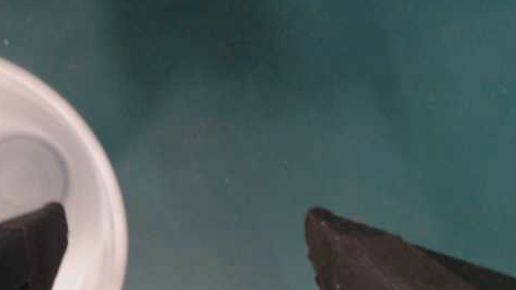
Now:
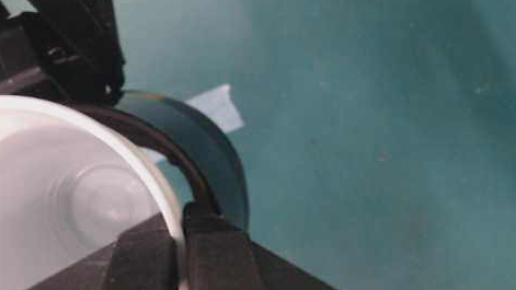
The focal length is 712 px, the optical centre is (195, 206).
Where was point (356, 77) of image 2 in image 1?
out of view
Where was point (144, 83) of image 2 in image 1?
out of view
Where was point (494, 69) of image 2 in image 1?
out of view
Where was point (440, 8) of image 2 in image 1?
out of view
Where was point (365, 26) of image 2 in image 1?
out of view
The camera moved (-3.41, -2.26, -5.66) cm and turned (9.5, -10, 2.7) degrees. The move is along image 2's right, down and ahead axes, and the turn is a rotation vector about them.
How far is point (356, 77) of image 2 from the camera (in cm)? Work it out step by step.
Match in image 1: out of view, so can't triangulate
Depth by eye: about 26.9 cm
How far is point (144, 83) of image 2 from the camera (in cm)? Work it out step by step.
Match in image 1: out of view, so can't triangulate
Depth by eye: about 28.1 cm
